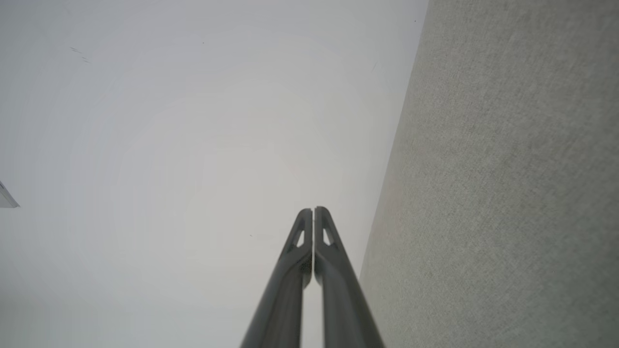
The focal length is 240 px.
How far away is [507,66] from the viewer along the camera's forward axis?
15.6 cm

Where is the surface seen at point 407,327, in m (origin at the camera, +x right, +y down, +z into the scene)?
(0.121, 0.189, 0.286)

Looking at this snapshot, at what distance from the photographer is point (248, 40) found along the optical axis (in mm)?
445

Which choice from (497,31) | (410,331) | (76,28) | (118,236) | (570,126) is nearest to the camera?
(570,126)

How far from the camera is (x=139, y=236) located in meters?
0.593

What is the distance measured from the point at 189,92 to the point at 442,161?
0.456m

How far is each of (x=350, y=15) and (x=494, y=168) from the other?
0.407m

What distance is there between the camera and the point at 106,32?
405mm

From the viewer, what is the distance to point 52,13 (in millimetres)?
383

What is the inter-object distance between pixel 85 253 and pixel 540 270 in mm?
866

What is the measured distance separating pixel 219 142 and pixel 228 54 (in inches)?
6.98

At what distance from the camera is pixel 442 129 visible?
231 millimetres

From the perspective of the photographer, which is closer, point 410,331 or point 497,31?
point 497,31

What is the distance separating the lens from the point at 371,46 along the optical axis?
1.531 ft

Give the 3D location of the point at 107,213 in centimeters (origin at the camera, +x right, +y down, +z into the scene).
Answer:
(-48.2, 9.9, 56.0)

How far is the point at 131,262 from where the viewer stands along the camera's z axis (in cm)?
62.2

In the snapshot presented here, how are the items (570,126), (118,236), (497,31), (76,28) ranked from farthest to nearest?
(118,236) → (76,28) → (497,31) → (570,126)

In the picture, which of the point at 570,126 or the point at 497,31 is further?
the point at 497,31

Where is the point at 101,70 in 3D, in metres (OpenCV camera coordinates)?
(-0.382, -0.189, 0.427)

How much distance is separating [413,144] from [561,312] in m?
0.211

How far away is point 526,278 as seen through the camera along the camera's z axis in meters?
0.137

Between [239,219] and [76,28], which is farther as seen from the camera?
[239,219]

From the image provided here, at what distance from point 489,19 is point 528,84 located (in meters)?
0.071
